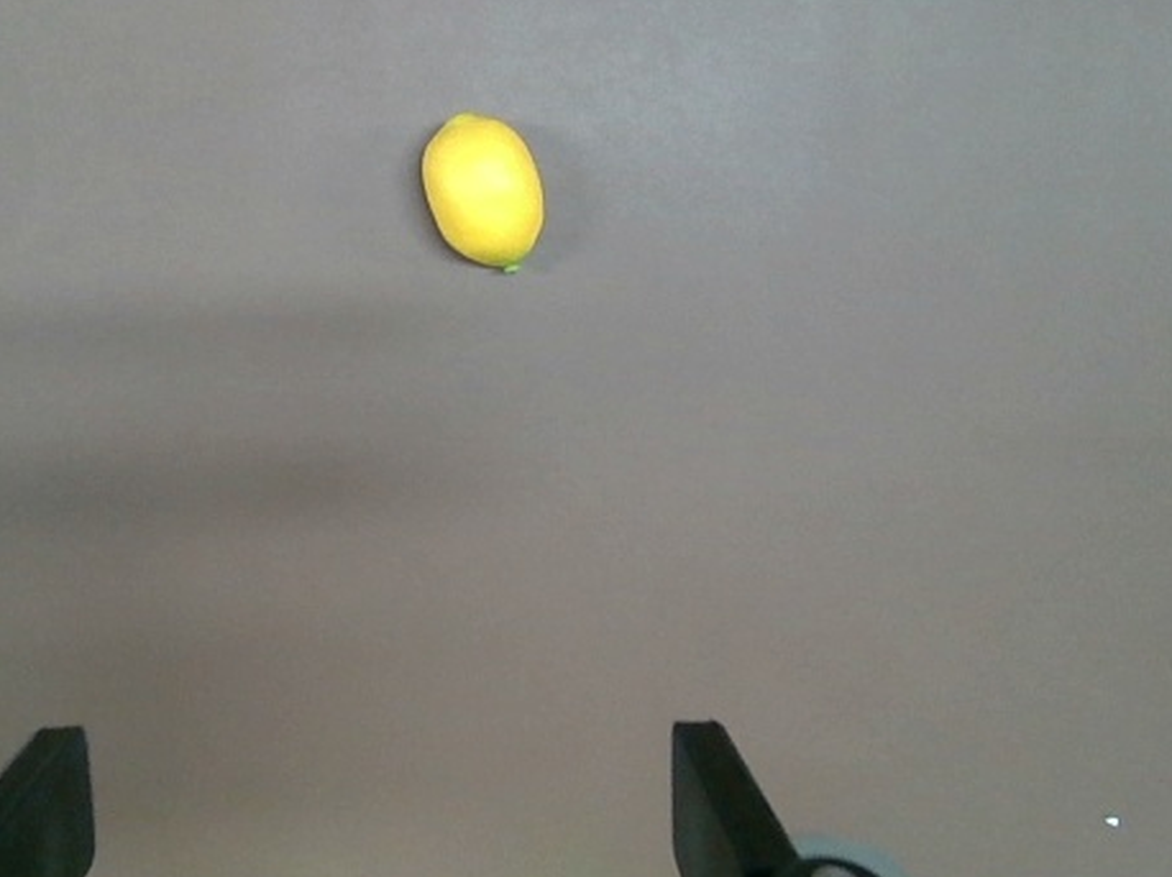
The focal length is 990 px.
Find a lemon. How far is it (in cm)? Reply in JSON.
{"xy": [479, 170], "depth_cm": 53.0}
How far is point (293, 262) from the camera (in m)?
0.594
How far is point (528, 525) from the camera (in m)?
0.622
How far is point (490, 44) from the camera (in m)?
0.567
